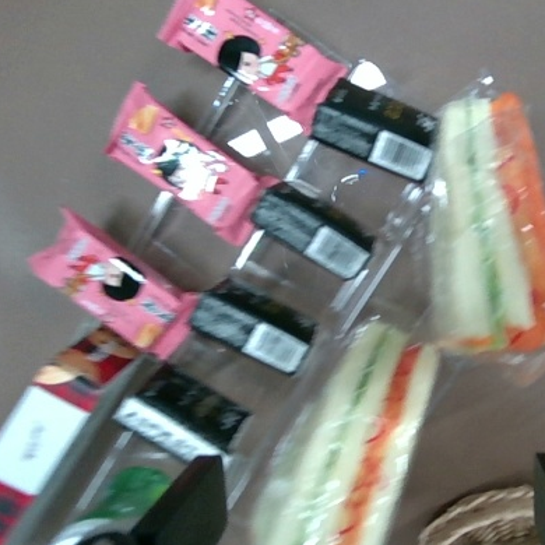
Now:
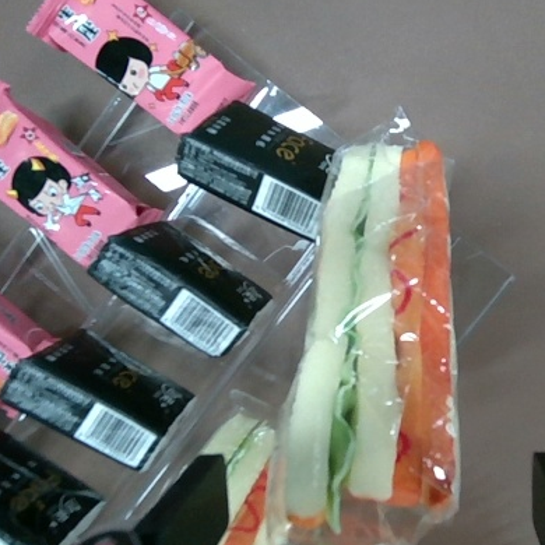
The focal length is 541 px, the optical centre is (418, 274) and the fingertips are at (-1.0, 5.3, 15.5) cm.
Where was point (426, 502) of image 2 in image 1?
out of view
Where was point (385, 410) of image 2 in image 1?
[519, 274]
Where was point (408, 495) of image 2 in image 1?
[544, 326]
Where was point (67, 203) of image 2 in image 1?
[200, 176]
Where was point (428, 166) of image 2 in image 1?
[512, 111]
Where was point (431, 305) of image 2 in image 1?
[536, 205]
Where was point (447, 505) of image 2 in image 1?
out of view
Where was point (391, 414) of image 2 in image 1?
[523, 276]
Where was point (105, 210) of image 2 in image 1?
[231, 179]
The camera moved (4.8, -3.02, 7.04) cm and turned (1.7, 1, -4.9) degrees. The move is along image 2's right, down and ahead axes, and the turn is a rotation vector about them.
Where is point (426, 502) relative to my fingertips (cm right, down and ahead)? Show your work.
Same point in image 1: out of view, so can't triangulate
Depth by eye: about 15.5 cm
Right of the camera = (x - centre x) * depth / focal length = (426 - 418) * 15.5 / 541 = 0.2 cm
Down from the camera = (y - centre y) * depth / focal length = (502 - 274) * 15.5 / 541 = 6.5 cm
Offset = (right, down, depth) - fingertips = (0.2, 6.5, 15.5) - (-1.0, 5.3, 15.5) = (1.2, 1.2, 0.0) cm
Between the fingers? maybe
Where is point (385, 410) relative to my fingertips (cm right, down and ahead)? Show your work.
Same point in image 1: (519, 274)
Lens distortion: small
With the camera's turn undone = (519, 274) rotated by (-1.7, -1, 4.9) degrees = (508, 298)
Shift in x = 508 - 385 = 123 px
Pixels from centre = 508 - 418 = 90 px
Depth = (focal length * move right - pixels from centre * move ahead) / shift = (541 * 4.8 - 90 * 7.04) / 123 = (2596.8 - 633.6) / 123 = 1963.2 / 123 = 16.0 cm
Right of the camera = (x - centre x) * depth / focal length = (385 - 418) * 16.0 / 541 = -1.0 cm
Down from the camera = (y - centre y) * depth / focal length = (410 - 274) * 16.0 / 541 = 4.0 cm
Offset = (right, down, depth) - fingertips = (-1.0, 4.0, 16.0) - (-1.0, 5.3, 15.5) = (0.0, -1.3, 0.5) cm
Between the fingers? maybe
